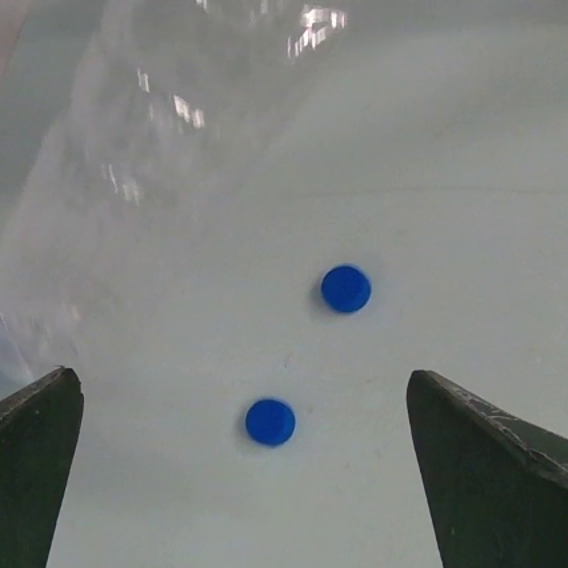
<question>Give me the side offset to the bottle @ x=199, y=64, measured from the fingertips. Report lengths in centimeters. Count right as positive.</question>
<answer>-4</answer>
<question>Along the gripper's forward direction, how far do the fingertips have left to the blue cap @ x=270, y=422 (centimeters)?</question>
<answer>9</answer>
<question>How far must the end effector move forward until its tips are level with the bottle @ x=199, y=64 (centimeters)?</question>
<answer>42</answer>
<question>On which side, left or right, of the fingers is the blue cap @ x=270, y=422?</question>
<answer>right</answer>
